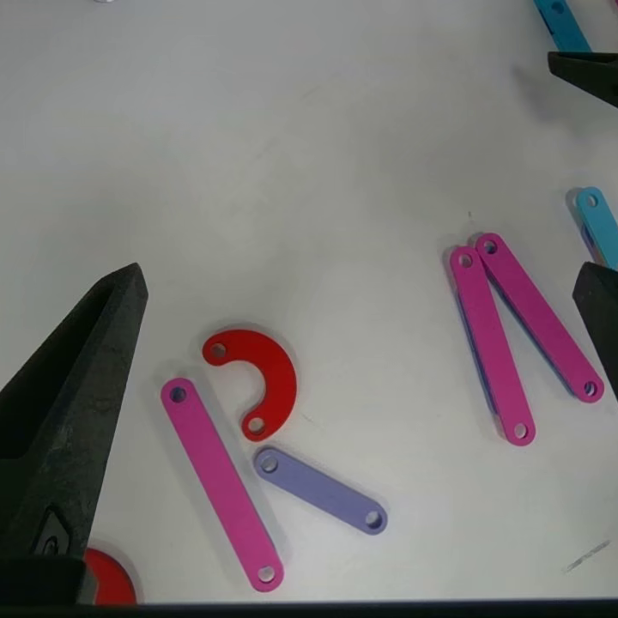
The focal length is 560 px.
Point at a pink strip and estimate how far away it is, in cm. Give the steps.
Location: (199, 436)
Edges: (171, 380), (274, 588)
Apparent size = √((274 − 171)² + (588 − 380)²) = 232 px
Actual size ≈ 13.2 cm
Distance from the camera = focal length × actual size / apparent size = 560 × 13.2 / 232 = 31.9 cm
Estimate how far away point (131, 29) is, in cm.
35.5
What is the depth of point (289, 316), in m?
0.344
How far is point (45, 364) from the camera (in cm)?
9.5
